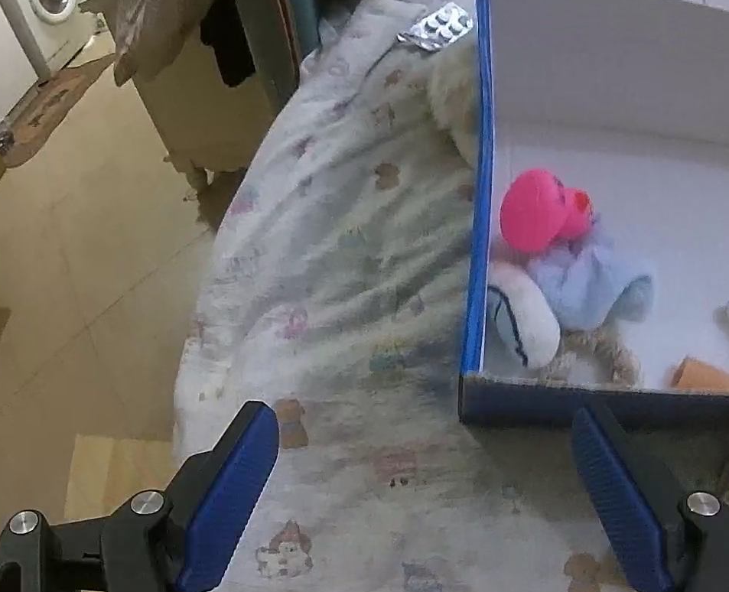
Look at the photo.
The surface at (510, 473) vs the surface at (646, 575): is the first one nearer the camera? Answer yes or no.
no

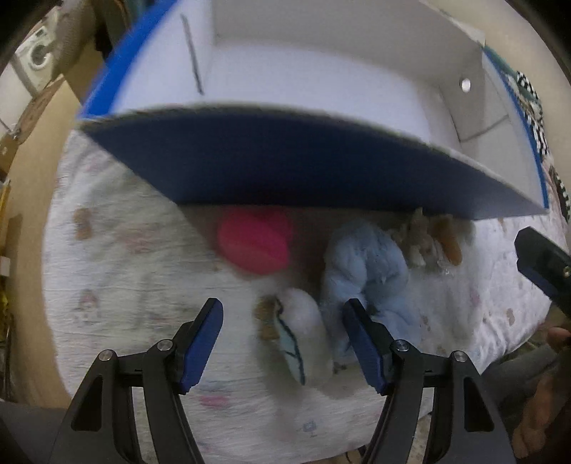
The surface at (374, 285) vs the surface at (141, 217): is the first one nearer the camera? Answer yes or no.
yes

